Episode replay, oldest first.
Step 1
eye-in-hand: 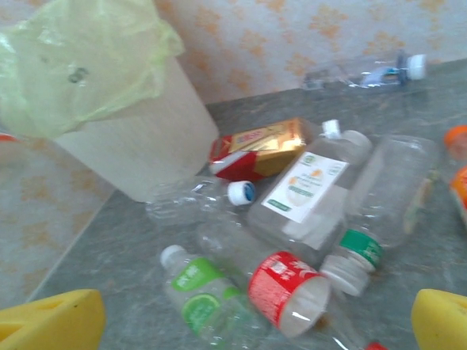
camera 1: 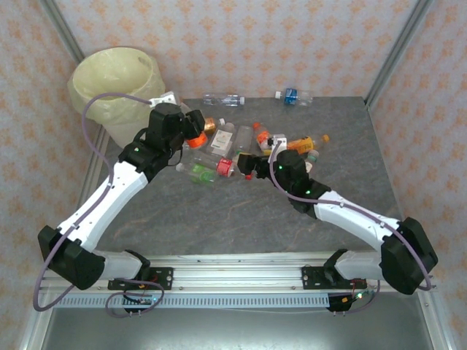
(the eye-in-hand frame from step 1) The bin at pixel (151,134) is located 41.9 centimetres from the end effector's fingertips.
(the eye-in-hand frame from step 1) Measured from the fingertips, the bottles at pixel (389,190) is 23.0 centimetres away.
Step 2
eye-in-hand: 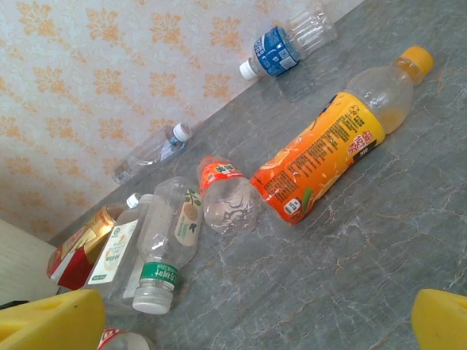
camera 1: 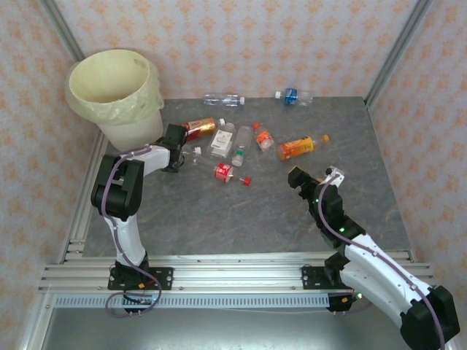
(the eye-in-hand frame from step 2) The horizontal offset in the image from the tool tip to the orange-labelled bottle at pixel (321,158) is 5.7 centimetres right.
